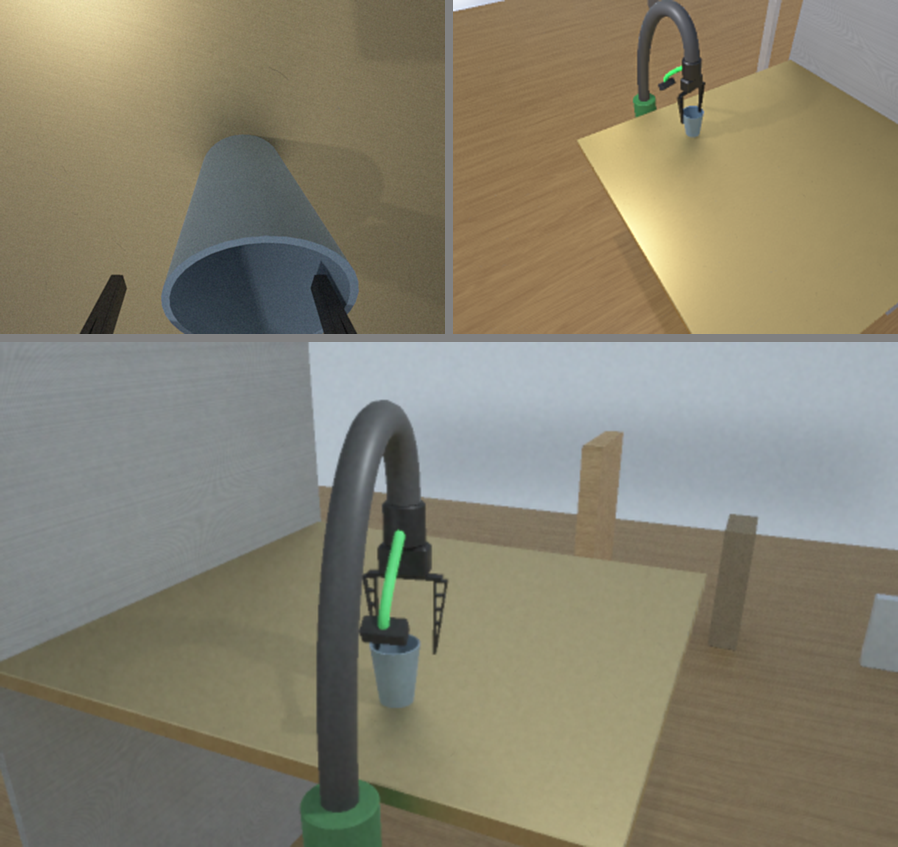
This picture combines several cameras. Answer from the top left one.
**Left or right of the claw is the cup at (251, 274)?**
Right.

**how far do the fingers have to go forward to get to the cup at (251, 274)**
0.8 inches.

